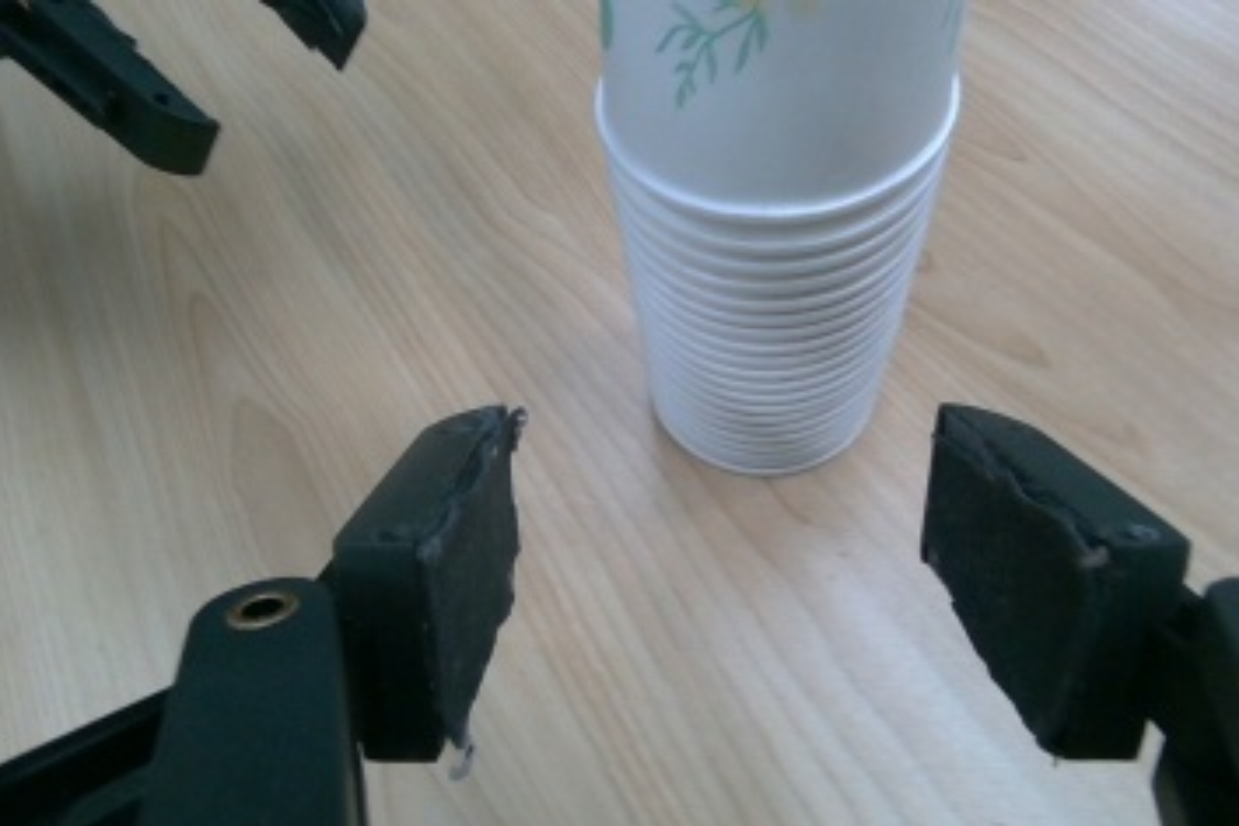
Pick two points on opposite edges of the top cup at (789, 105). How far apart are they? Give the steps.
Real size: about 6.3 cm
Edges: (600, 105), (950, 105)
Size in the image = 950 - 600 = 350 px
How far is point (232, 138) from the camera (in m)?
0.332
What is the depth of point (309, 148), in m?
0.324
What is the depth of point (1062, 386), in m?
0.235
